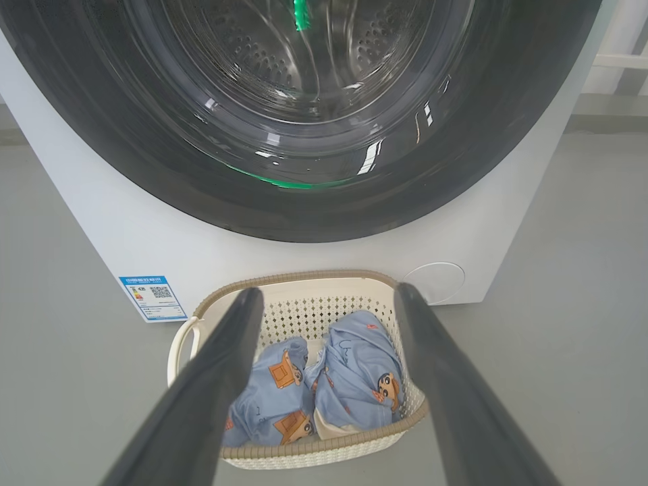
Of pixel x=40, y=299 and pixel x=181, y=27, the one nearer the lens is pixel x=181, y=27.
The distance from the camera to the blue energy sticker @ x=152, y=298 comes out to 52 cm.
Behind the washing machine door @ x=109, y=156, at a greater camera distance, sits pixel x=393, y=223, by 6 cm.
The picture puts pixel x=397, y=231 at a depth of 46 cm.
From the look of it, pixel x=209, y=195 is 36 cm from the camera.
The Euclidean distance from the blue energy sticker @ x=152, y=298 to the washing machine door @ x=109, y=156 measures 26 cm.
